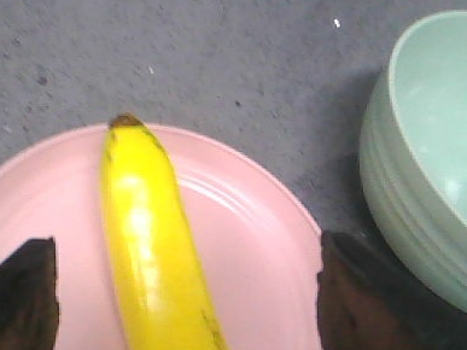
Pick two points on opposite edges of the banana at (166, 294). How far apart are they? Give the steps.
Actual size ≈ 3.6 cm
Edge pixels: (121, 312), (206, 280)
Apparent size = √((206 − 121)² + (312 − 280)²) = 91 px
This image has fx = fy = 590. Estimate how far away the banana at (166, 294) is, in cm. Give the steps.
Depth = focal length × actual size / apparent size = 590 × 3.6 / 91 = 23.3 cm
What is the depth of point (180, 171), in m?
0.335
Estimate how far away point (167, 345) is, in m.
0.222
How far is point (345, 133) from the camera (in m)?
0.406
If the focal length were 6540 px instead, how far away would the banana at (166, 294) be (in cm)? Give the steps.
Depth = focal length × actual size / apparent size = 6540 × 3.6 / 91 = 258.7 cm
